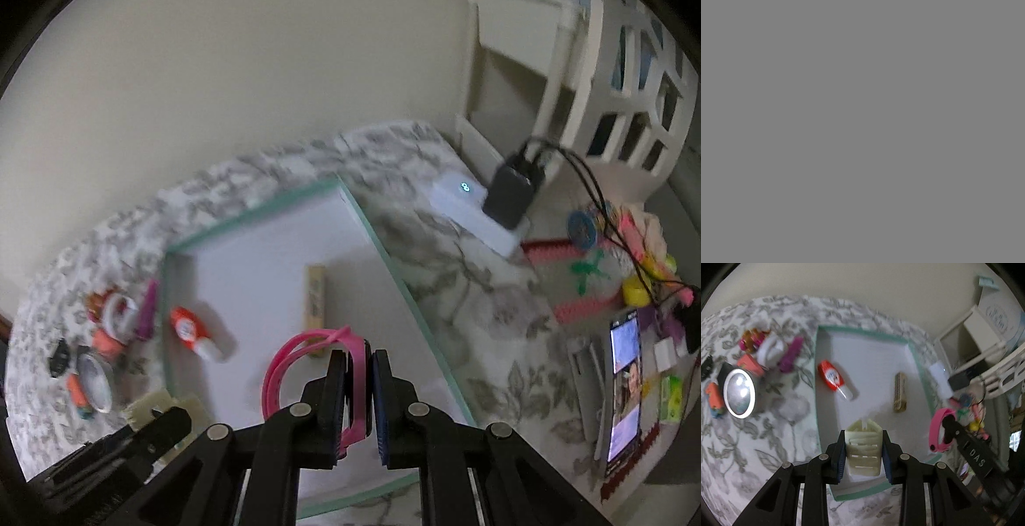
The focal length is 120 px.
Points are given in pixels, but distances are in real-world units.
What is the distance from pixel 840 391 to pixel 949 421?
163 millimetres

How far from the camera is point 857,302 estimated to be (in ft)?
1.012

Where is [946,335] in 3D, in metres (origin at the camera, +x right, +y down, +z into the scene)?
(0.385, -0.309, 0.416)

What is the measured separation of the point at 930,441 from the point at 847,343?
0.763ft

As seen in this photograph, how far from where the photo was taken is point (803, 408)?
0.174m

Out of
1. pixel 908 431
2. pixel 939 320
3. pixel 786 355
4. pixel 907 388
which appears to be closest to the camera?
pixel 786 355

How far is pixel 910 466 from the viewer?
6.7 centimetres

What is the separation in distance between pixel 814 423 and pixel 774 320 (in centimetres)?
25.5

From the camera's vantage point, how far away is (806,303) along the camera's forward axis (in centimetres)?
23.8

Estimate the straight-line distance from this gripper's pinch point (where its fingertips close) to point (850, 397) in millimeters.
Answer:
75

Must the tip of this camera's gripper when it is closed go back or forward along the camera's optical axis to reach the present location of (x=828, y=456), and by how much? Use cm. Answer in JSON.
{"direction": "back", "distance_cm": 5.2}

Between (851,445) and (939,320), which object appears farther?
(939,320)

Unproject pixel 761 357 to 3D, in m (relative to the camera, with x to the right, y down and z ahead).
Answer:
(-0.155, -0.070, 0.136)

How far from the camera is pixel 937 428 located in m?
0.128

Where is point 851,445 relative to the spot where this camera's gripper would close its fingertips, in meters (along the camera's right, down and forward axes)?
(-0.009, 0.001, -0.032)

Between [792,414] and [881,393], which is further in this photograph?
[881,393]

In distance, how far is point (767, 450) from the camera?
13.4 centimetres

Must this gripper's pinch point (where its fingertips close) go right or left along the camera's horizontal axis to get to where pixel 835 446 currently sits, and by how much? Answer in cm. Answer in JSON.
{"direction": "left", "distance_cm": 2.1}

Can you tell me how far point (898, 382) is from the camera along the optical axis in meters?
0.234

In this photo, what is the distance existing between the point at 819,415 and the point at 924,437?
8.51 inches

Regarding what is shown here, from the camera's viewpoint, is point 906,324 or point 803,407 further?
point 906,324

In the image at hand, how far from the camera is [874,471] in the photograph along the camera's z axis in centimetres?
9.9

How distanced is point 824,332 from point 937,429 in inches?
9.95

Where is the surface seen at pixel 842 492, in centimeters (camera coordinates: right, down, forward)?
(-3.0, 13.6, 15.0)

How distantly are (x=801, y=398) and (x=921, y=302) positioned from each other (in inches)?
19.11

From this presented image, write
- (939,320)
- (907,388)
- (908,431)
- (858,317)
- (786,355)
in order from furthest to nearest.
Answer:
1. (939,320)
2. (858,317)
3. (907,388)
4. (908,431)
5. (786,355)

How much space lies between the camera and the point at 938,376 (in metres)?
0.318
